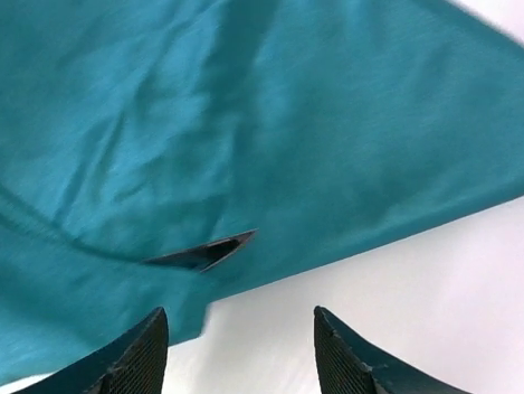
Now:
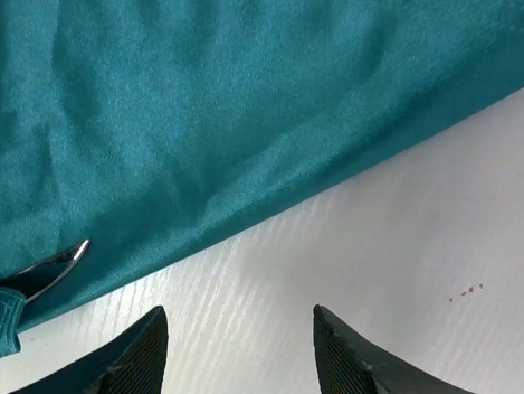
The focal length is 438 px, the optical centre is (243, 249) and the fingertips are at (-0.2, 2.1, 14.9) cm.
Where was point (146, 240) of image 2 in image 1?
[320, 234]
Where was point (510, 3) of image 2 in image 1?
out of view
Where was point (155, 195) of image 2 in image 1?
[330, 197]
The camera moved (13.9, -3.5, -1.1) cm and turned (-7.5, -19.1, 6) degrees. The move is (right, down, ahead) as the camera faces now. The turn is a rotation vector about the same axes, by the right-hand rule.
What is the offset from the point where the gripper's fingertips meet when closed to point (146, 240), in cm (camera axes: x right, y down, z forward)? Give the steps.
In image 1: (320, 234)
Lens distortion: small
Corrected for the turn = (320, 234) rotated by (7.5, 19.1, -6) degrees = (483, 152)
Parallax in x = 483 - 146 = 337 px
Pixels from centre = 483 - 243 = 240 px
Depth = (focal length · move right - pixels from centre · move ahead) / parallax = (438 · 13.9 - 240 · (-1.1)) / 337 = (6088.2 - (-264)) / 337 = 6352.2 / 337 = 18.8 cm
Right of the camera = (x - centre x) · depth / focal length = (146 - 243) · 18.8 / 438 = -4.2 cm
Down from the camera = (y - centre y) · depth / focal length = (240 - 249) · 18.8 / 438 = -0.4 cm
From the fingertips = (right, down, depth) - fingertips = (-4.2, -0.4, 18.8) - (-0.2, 2.1, 14.9) = (-4.0, -2.5, 3.9) cm
Between the fingers? no
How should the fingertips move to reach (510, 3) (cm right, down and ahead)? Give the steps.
In image 1: out of view, so can't triangulate
Estimated depth ≈ 14.1 cm
Right of the camera = (x - centre x) · depth / focal length = (510 - 243) · 14.1 / 438 = 8.6 cm
Down from the camera = (y - centre y) · depth / focal length = (3 - 249) · 14.1 / 438 = -7.9 cm
From the fingertips = (right, down, depth) - fingertips = (8.6, -7.9, 14.1) - (-0.2, 2.1, 14.9) = (8.8, -10.0, -0.8) cm
Between the fingers? no
